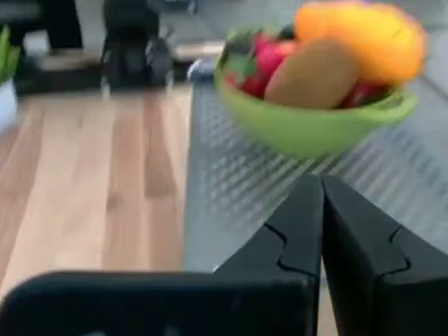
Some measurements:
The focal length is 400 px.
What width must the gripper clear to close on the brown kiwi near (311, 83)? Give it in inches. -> 2.4 in
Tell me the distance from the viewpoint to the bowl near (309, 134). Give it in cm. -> 29.0 cm
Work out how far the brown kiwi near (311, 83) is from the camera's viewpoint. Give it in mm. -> 279 mm
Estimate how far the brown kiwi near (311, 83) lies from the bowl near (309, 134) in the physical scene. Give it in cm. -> 3.7 cm
